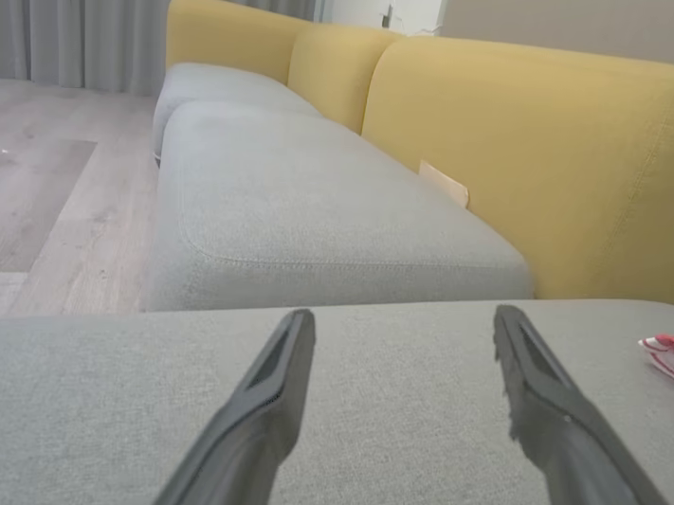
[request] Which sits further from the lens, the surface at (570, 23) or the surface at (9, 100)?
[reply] surface at (9, 100)
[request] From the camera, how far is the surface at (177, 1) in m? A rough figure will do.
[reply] 2.6
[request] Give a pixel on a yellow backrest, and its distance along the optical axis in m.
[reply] (554, 147), 0.8 m
